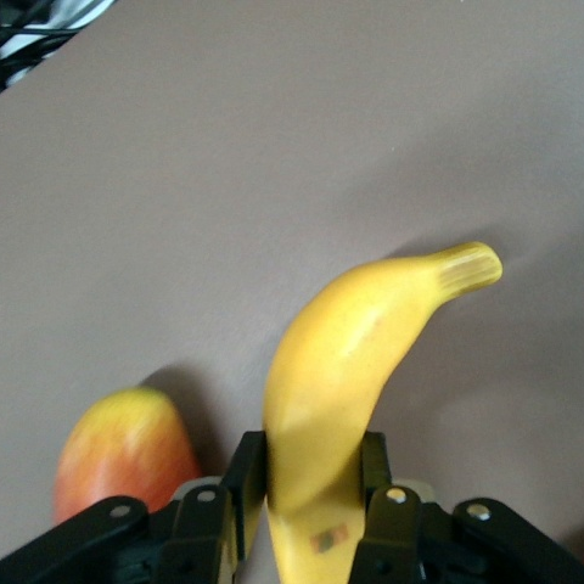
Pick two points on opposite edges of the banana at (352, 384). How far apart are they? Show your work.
Real span: about 10.5 cm
Endpoints: (273, 543), (416, 257)
Span in the image = sqrt((416 - 273)^2 + (543 - 257)^2) = 320 px
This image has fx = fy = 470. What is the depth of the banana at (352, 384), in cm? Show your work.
Depth = focal length * real span / span in the image = 470 * 10.5 / 320 = 15.4 cm
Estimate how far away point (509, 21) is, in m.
0.202
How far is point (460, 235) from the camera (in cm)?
20.9
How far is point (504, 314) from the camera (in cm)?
20.7
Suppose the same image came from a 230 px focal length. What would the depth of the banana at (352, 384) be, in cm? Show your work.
Depth = focal length * real span / span in the image = 230 * 10.5 / 320 = 7.5 cm
